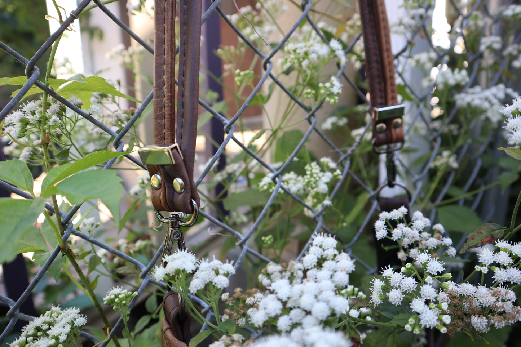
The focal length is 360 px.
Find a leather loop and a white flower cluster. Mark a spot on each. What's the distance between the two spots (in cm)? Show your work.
Leather loop: pixel (174, 322), depth ≈ 23.5 cm
White flower cluster: pixel (304, 289), depth ≈ 19.5 cm
Offset across the image ≈ 8.6 cm
Depth offset = 23.5 - 19.5 = 4.0 cm
Total distance = √(offset across the image² + depth offset²) = √(8.6² + 4.0²) = 9.5 cm
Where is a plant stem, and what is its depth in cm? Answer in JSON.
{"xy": [368, 322], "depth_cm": 21.7}
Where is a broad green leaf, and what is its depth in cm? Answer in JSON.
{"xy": [77, 167], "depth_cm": 20.3}
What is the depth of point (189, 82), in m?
0.240
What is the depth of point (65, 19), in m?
0.221
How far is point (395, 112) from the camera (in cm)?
34.3
